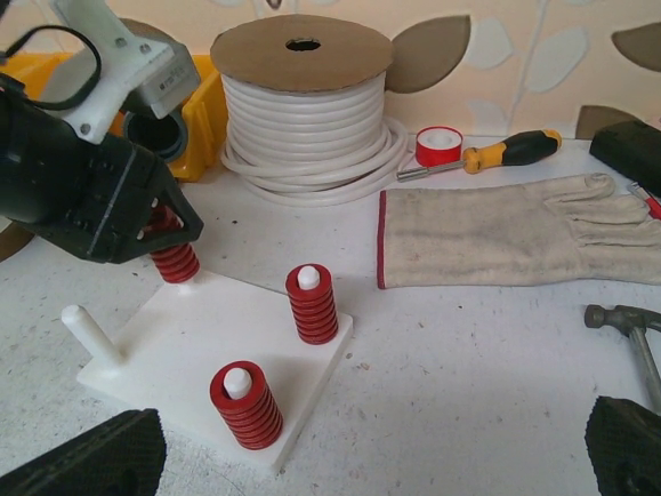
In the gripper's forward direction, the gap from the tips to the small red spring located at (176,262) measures 22.3 cm.
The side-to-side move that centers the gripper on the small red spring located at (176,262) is 14.3 cm to the left.
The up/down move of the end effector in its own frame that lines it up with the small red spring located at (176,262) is 6.9 cm down.
